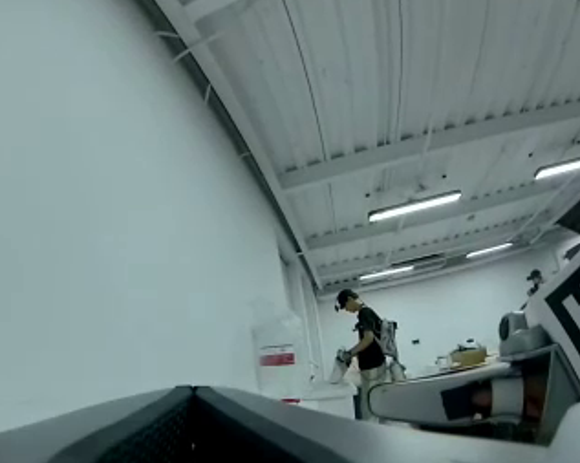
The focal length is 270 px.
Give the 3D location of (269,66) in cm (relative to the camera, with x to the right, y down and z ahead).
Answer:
(-7.7, -110.4, 177.5)

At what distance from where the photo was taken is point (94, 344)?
0.419m

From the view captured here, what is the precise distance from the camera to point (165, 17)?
1.215m

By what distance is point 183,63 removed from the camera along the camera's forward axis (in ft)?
4.947

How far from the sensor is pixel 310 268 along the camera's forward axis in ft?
16.166

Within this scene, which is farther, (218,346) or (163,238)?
(218,346)

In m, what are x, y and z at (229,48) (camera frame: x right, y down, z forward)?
(-0.301, -1.152, 1.572)

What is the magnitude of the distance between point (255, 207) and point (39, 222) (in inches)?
76.74

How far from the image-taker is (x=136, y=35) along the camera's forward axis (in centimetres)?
99.3

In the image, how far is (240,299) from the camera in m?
1.376

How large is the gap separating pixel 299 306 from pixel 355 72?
9.377 ft

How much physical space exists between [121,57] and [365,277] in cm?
573.3

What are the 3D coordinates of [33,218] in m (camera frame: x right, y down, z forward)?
(-0.451, -0.036, 0.356)

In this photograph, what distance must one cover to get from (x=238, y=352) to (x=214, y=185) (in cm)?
86.7

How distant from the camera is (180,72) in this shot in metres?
1.420

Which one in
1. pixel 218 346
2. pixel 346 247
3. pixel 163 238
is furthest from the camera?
pixel 346 247

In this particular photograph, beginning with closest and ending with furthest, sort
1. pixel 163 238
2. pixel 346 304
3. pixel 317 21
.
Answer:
pixel 163 238 < pixel 317 21 < pixel 346 304

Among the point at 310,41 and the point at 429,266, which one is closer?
the point at 310,41

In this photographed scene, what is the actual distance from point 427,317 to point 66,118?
6788mm

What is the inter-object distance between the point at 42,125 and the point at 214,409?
66.4cm

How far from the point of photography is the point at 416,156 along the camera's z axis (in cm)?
268.7

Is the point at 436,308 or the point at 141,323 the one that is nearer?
the point at 141,323

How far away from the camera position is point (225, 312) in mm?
1141
